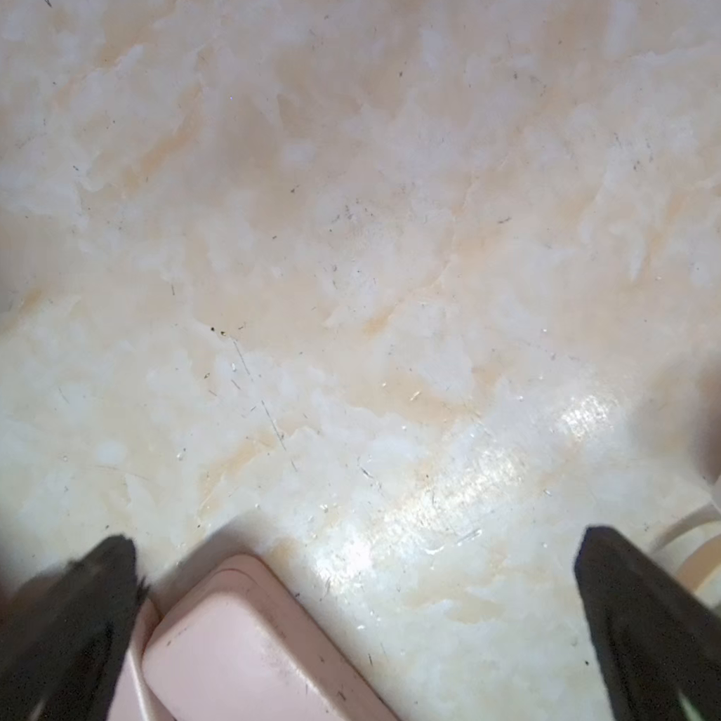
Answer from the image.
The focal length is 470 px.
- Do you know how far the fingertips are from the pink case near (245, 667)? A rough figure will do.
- 18 centimeters
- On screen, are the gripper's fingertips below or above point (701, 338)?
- below
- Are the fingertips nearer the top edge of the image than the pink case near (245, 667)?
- yes
